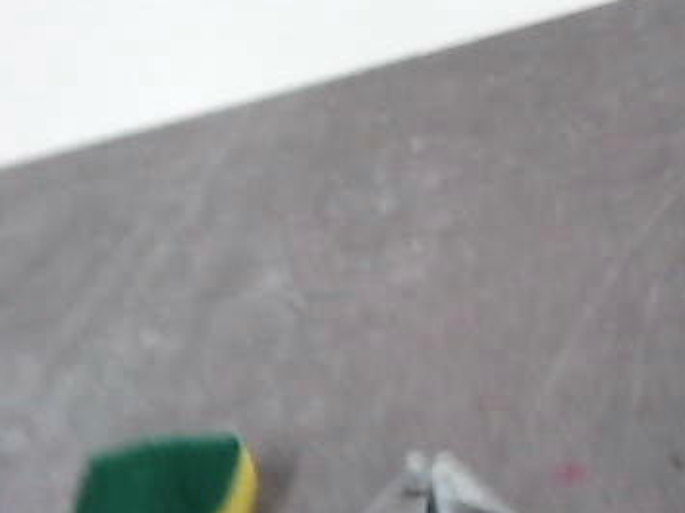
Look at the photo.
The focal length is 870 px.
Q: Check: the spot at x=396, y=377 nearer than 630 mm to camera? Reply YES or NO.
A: YES.
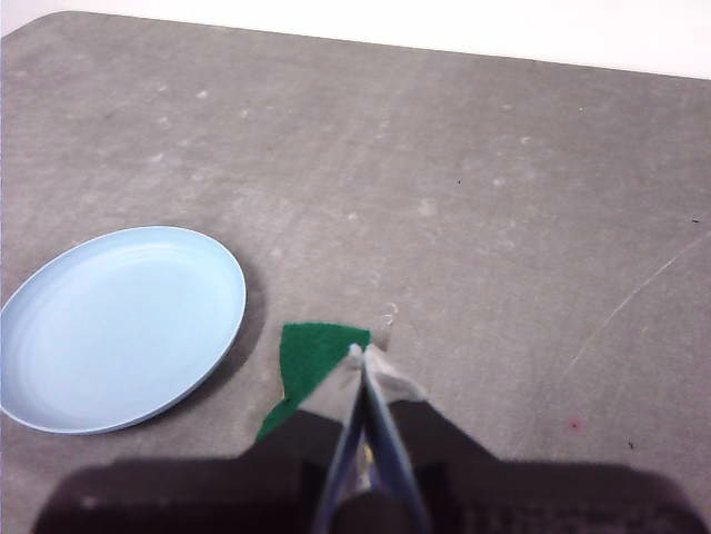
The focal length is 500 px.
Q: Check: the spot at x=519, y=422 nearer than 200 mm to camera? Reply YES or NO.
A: NO.
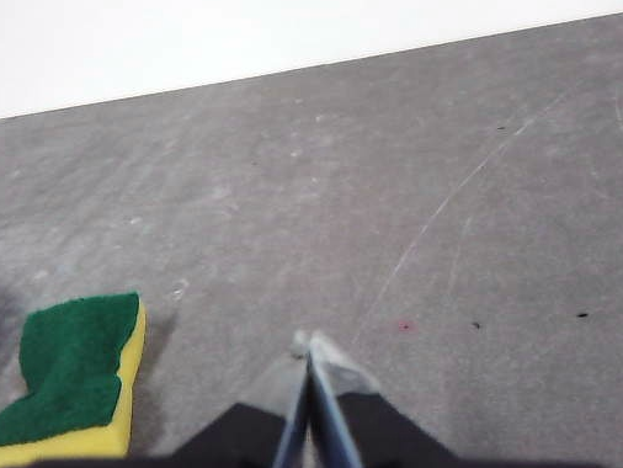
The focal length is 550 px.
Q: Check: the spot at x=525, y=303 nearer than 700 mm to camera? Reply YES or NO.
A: YES.
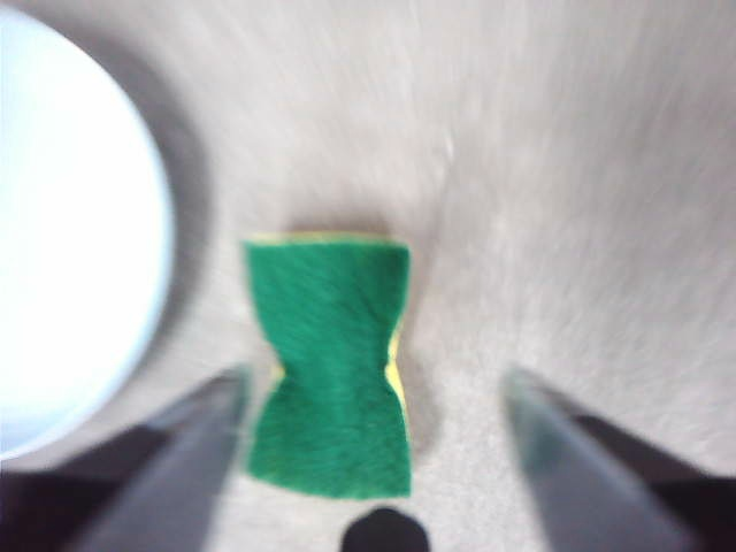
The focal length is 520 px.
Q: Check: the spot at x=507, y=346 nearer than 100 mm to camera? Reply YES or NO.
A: NO.
